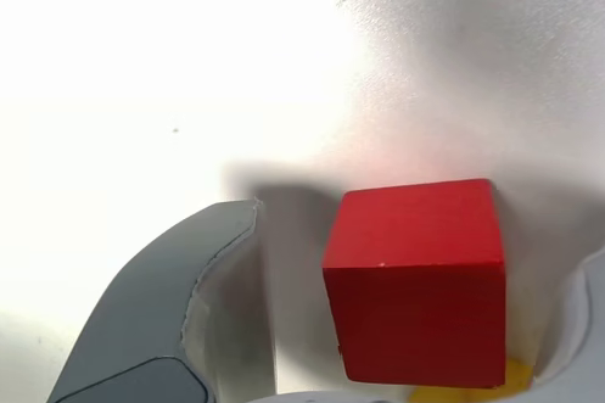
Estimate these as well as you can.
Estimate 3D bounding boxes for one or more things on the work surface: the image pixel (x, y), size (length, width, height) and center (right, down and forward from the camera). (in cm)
1. red cube: [414, 275]; [3.9, 3.9, 4.1]; [3.1, 2.0, 13.2] cm

